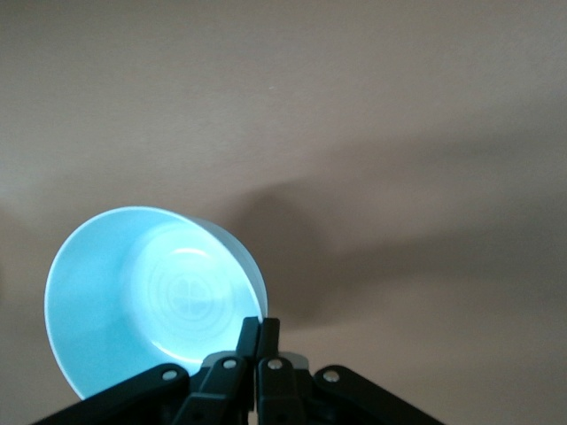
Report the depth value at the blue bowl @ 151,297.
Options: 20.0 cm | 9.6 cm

20.0 cm

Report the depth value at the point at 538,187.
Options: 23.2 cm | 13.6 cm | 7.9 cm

23.2 cm

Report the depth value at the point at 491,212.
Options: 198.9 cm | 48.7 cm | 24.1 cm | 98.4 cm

24.1 cm

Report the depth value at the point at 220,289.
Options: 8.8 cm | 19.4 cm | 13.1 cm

19.4 cm

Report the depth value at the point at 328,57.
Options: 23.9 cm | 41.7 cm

23.9 cm

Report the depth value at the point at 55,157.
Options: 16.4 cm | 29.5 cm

29.5 cm

